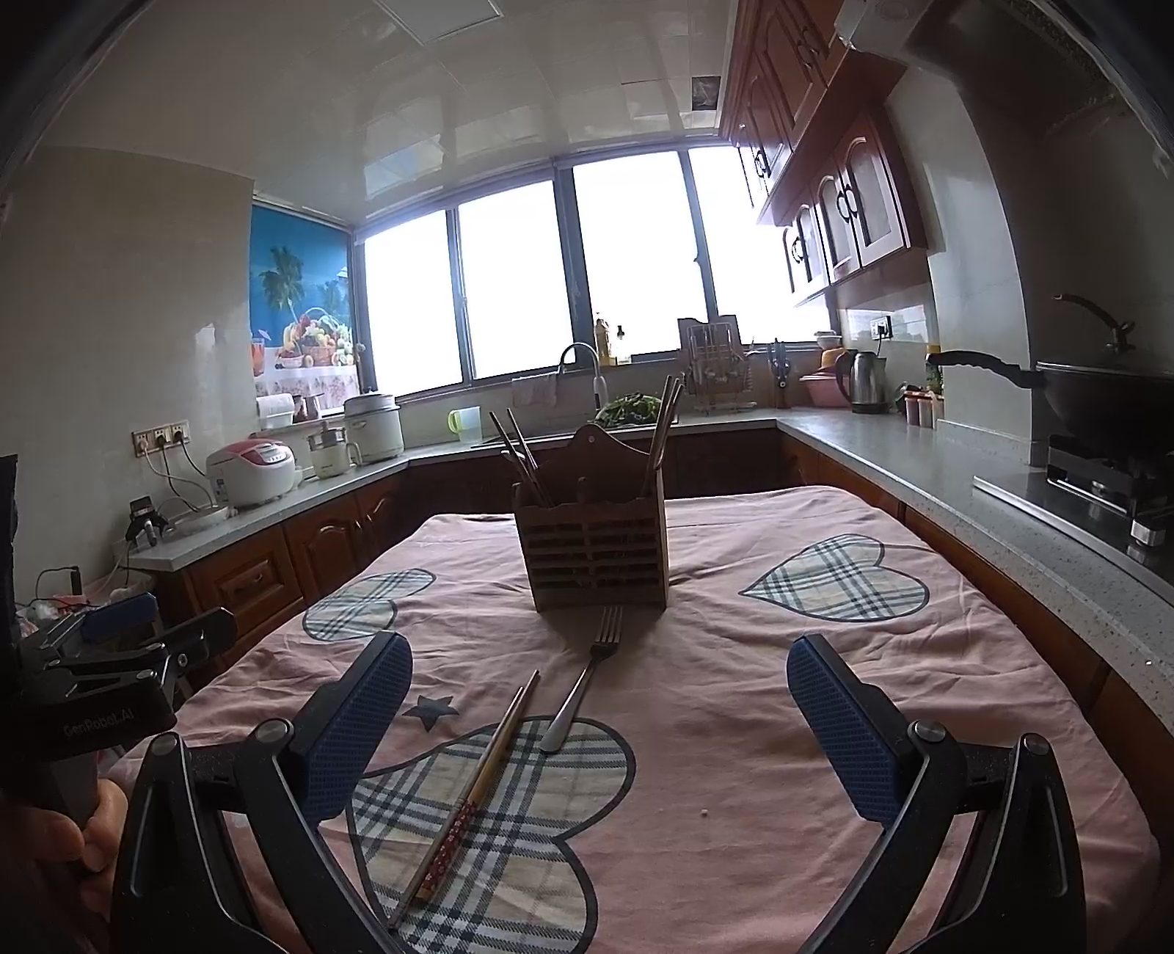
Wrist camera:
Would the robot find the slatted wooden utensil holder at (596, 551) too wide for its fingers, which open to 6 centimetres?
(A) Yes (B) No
(A)
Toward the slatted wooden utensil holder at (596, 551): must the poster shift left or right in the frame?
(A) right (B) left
(A)
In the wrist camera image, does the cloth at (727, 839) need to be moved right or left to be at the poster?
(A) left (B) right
(A)
